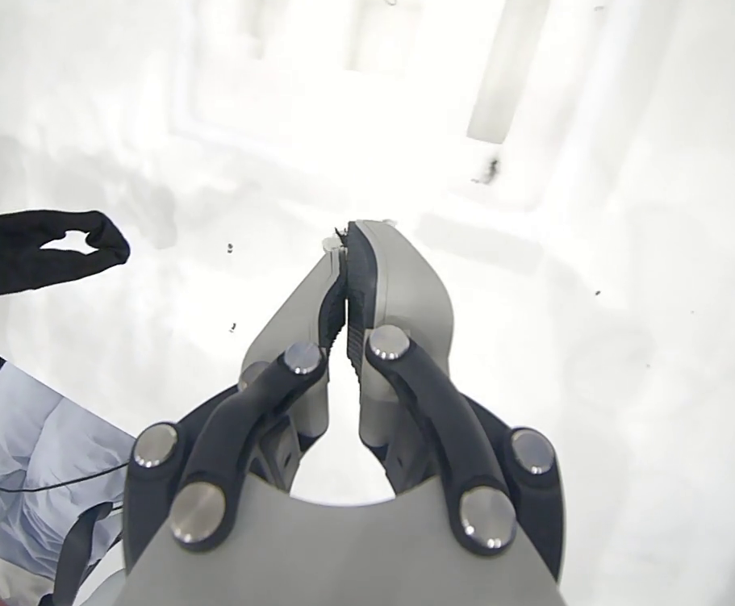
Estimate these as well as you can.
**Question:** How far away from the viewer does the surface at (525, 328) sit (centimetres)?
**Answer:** 29.3 cm

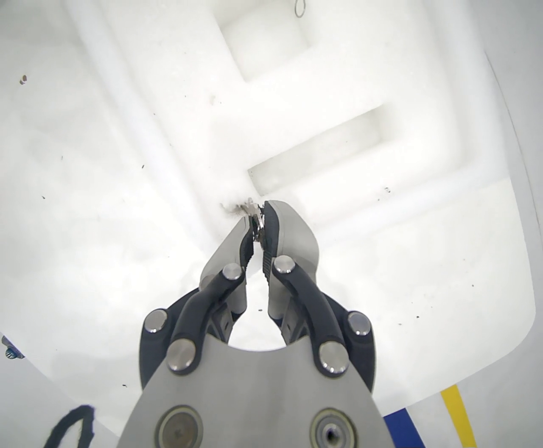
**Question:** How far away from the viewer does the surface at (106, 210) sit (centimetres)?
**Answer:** 18.1 cm

